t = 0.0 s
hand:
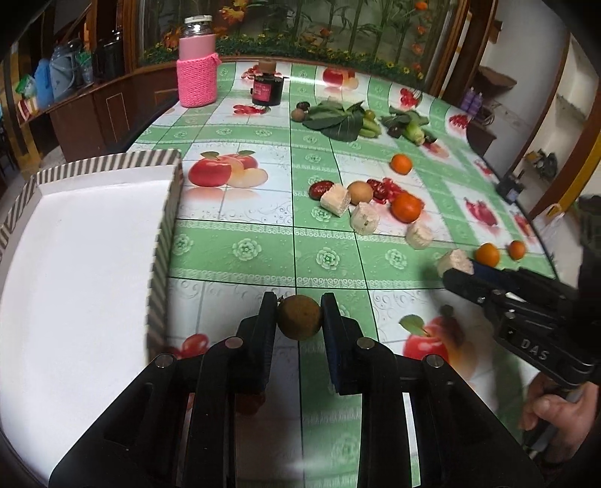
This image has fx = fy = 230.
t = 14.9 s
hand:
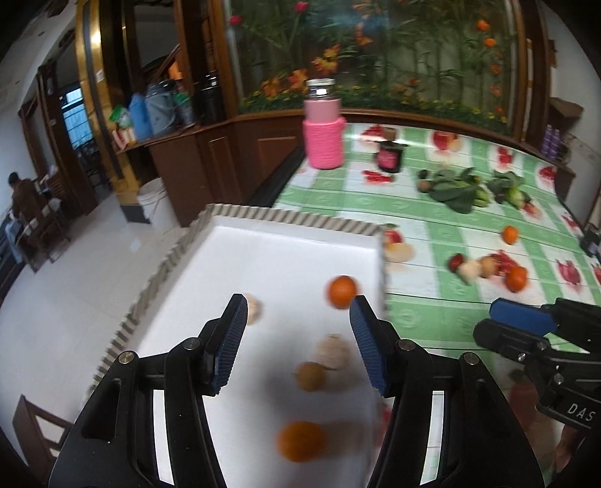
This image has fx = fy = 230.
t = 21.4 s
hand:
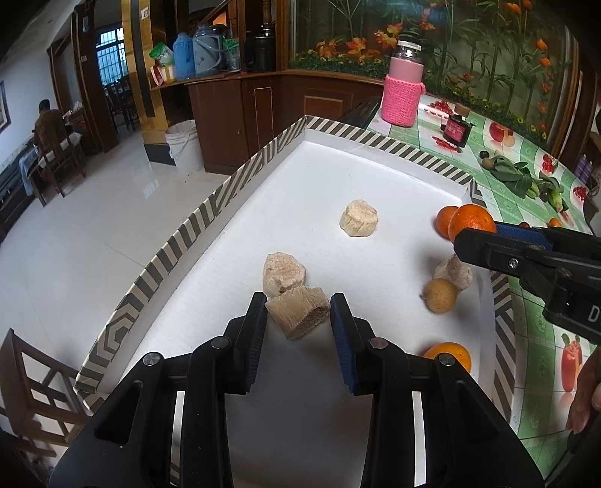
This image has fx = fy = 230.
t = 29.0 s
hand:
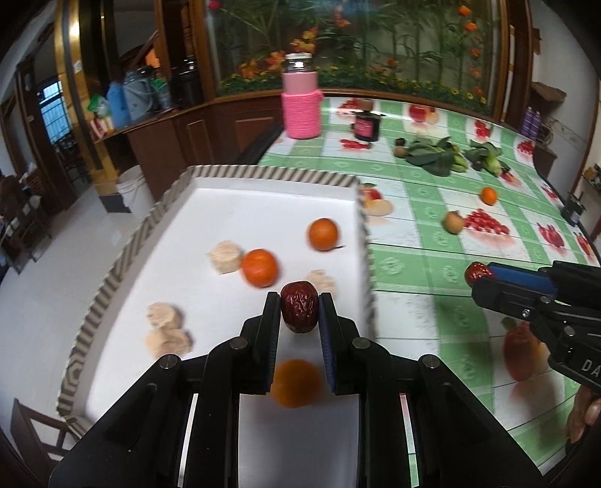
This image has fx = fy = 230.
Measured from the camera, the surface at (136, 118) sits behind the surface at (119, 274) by 33 inches.
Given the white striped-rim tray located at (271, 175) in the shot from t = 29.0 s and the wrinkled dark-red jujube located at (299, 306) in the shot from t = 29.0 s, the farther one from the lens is the white striped-rim tray.
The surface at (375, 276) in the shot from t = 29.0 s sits 8 inches from the camera.
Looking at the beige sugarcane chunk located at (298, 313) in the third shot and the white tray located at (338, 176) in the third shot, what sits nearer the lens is the beige sugarcane chunk.
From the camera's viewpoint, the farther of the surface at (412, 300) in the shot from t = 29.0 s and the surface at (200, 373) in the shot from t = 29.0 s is the surface at (412, 300) in the shot from t = 29.0 s.
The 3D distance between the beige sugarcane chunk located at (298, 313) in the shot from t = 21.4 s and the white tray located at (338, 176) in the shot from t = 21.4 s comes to 7 inches.
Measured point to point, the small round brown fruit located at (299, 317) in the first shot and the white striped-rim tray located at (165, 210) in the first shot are 5 inches apart.
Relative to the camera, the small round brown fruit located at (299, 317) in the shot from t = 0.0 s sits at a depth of 4 inches.
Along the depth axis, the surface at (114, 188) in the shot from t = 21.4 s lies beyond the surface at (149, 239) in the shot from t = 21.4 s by 16 inches.
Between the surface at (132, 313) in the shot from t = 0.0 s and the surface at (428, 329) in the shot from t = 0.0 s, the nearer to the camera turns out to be the surface at (132, 313) in the shot from t = 0.0 s.
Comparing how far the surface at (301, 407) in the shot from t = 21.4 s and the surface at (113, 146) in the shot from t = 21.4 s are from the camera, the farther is the surface at (113, 146) in the shot from t = 21.4 s.
